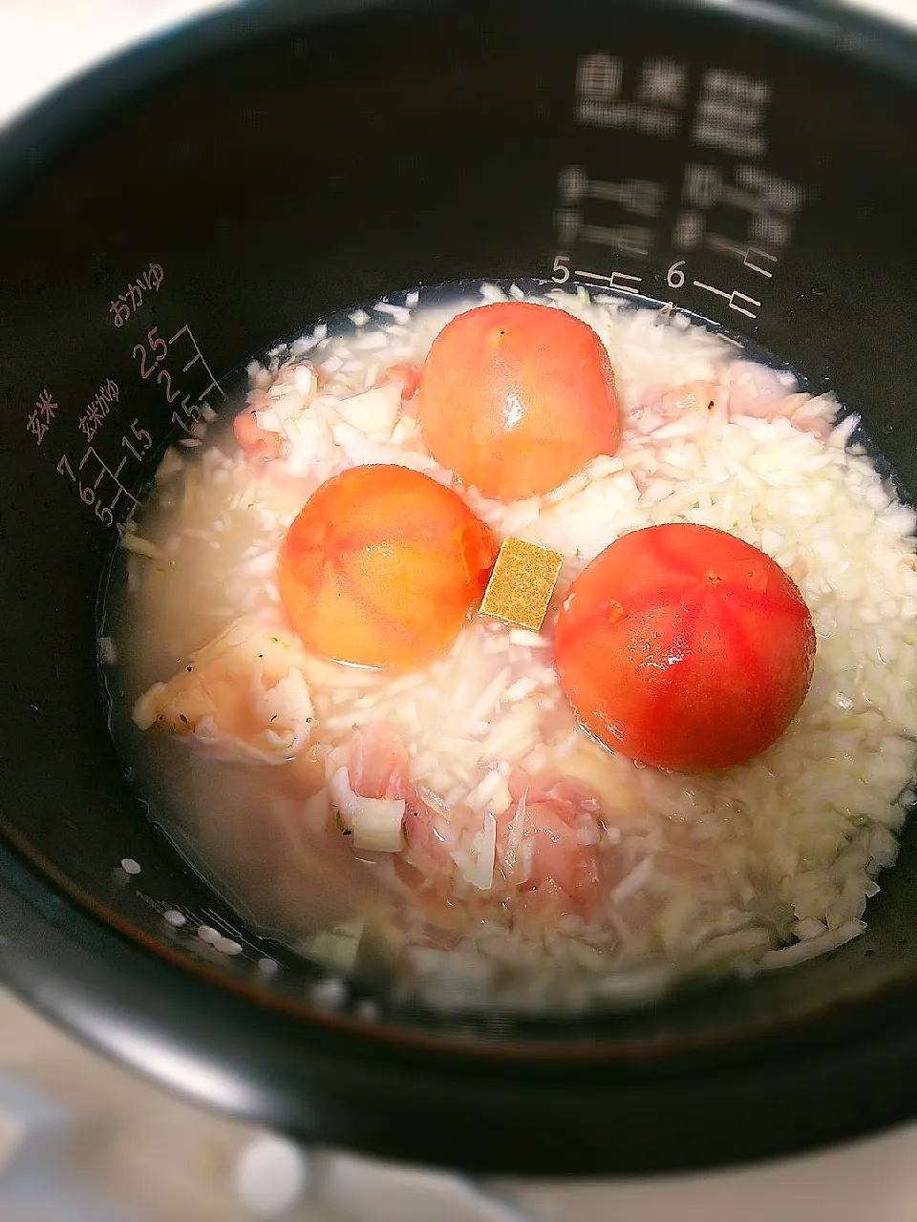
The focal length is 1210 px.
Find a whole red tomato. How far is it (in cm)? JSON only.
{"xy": [684, 648], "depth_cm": 27.8}
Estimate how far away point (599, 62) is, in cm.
31.7
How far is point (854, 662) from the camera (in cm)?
32.0
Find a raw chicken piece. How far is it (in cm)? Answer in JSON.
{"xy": [740, 400], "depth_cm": 36.3}
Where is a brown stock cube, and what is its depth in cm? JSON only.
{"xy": [522, 583], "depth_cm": 31.6}
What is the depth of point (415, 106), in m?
0.327
